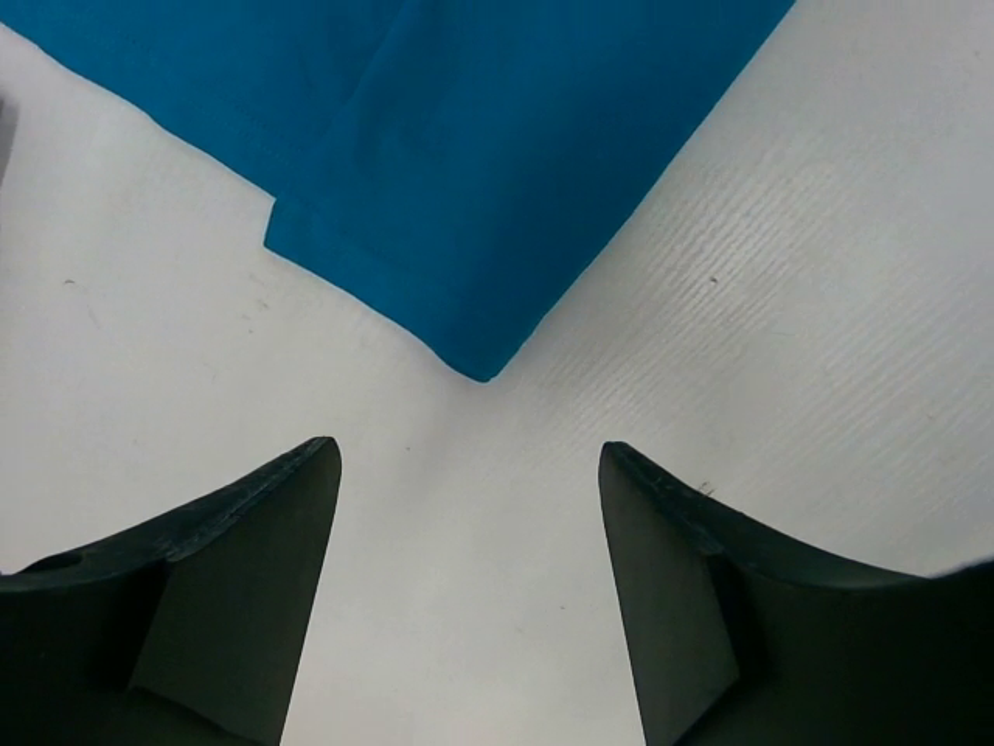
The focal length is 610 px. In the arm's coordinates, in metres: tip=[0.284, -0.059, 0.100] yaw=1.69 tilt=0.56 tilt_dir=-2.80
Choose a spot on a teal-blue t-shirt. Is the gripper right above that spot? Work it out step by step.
Teal-blue t-shirt: at (451, 151)
Where the gripper would land: (507, 354)
Offset right in the picture ≈ -0.019 m
Offset up in the picture ≈ 0.072 m
Picture right, in the arm's axes = (cos(yaw), sin(yaw)) = (cos(1.69), sin(1.69)) = (-0.119, 0.993)
Picture up, in the arm's axes = (-sin(yaw), cos(yaw)) = (-0.993, -0.119)
Move = offset right · picture right + offset up · picture up = -0.019 · (-0.119, 0.993) + 0.072 · (-0.993, -0.119) = (-0.069, -0.027) m
New position = tip + move = (0.284, -0.059) + (-0.069, -0.027) = (0.215, -0.086) m
Distance to move = √((-0.069)² + (-0.027)²) = 0.074 m
Lined up (within 0.02 m)? 0.074 ≥ 0.02, so no
